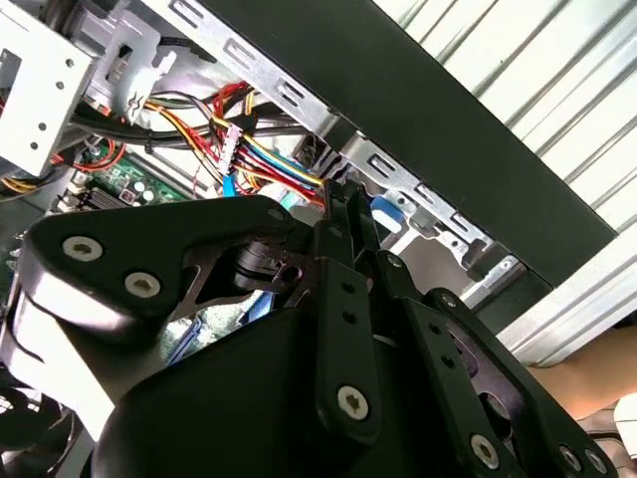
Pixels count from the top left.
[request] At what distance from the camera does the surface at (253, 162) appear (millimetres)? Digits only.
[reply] 166
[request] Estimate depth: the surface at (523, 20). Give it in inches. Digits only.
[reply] 11.5
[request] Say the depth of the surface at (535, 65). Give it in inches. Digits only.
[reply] 12.1
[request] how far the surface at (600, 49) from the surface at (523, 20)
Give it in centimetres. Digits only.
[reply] 6.8
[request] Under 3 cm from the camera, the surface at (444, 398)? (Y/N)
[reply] N.
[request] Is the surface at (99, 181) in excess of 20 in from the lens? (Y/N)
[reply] N.
